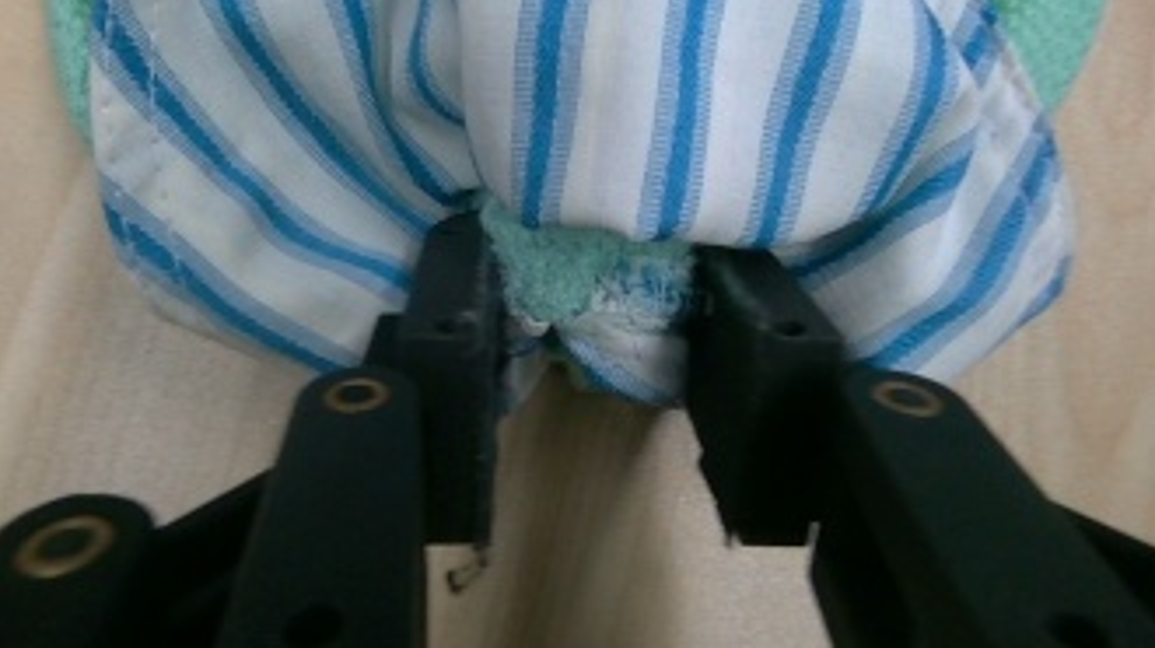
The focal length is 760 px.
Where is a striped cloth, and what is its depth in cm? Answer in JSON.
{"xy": [624, 19], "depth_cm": 6.8}
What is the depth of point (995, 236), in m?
0.08
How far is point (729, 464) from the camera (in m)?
0.08
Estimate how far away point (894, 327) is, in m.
0.08
